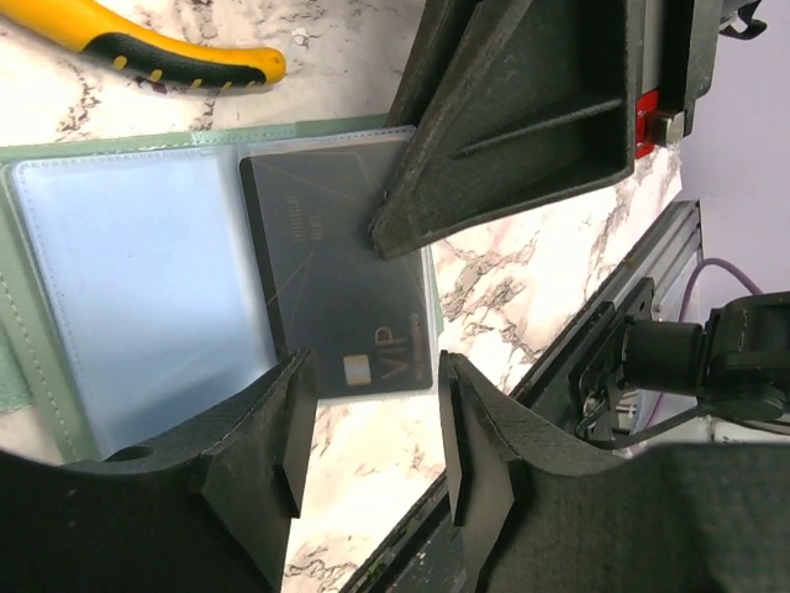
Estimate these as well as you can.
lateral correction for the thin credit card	12 millimetres left.
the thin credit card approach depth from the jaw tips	23 millimetres.
